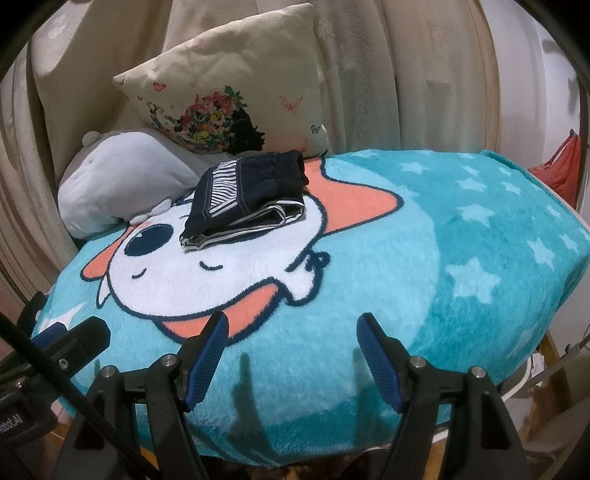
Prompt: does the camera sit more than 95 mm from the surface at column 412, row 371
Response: nope

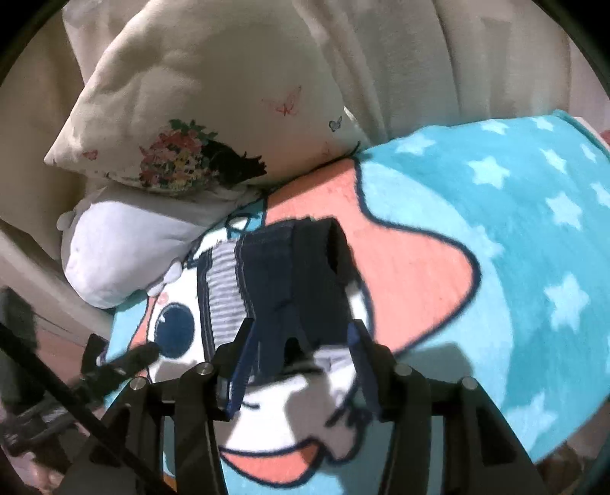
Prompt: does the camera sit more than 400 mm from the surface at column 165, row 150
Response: nope

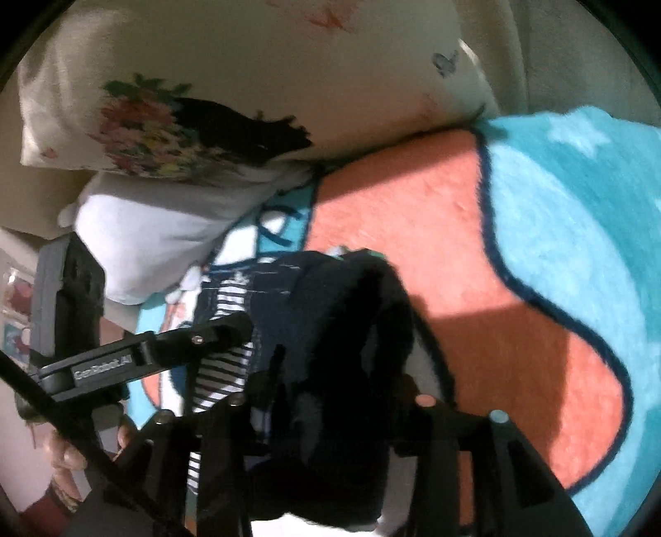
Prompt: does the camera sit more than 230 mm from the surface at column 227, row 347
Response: nope

